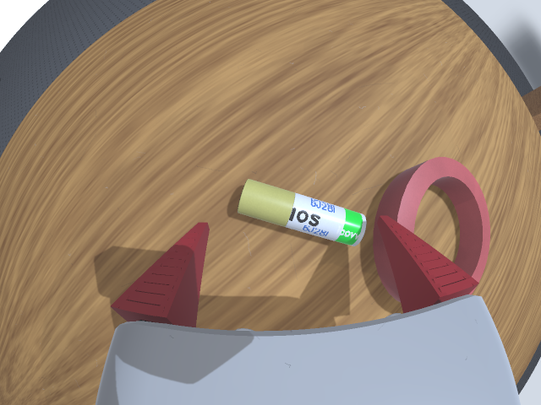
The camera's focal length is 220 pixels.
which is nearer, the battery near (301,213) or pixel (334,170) battery near (301,213)
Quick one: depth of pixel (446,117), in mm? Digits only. 142
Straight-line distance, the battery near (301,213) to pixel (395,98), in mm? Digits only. 123
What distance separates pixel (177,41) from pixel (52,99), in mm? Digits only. 137
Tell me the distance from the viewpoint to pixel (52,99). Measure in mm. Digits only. 119
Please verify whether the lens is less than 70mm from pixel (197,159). no
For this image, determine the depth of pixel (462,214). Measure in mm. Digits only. 125
